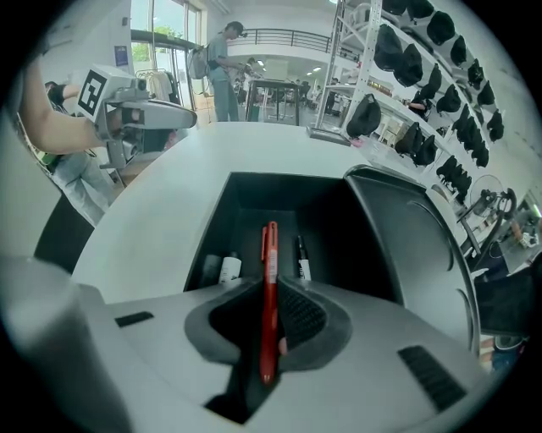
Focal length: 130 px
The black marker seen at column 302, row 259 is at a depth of 114 millimetres.
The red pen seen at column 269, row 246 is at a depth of 127 millimetres.
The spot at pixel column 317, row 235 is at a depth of 142 millimetres.
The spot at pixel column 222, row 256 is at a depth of 108 millimetres.
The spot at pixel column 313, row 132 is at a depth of 394 millimetres.
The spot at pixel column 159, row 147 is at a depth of 162 millimetres.
